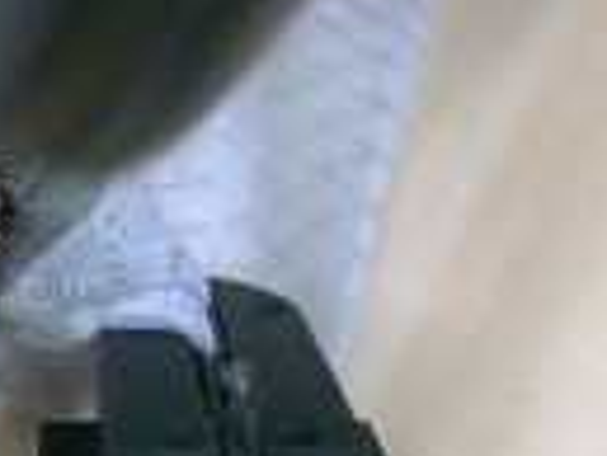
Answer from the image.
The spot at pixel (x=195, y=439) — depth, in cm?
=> That's 7.6 cm.
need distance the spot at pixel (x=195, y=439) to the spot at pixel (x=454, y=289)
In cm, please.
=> Around 5.9 cm, point to point.
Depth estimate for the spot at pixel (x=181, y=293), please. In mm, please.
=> I'd say 95 mm.
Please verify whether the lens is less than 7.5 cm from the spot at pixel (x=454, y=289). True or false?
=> False
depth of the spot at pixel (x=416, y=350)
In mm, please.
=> Maybe 124 mm.
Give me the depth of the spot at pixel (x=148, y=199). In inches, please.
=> It's roughly 3.9 in from the lens.
